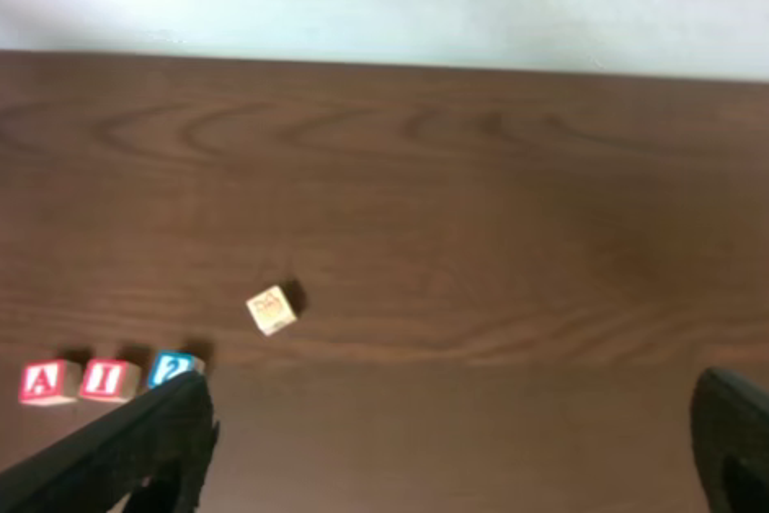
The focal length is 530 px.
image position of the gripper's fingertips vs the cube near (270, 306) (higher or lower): lower
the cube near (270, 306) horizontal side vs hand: left
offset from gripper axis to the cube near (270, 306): left 15.6 cm, then down 19.6 cm
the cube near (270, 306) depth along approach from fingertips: 32.1 cm
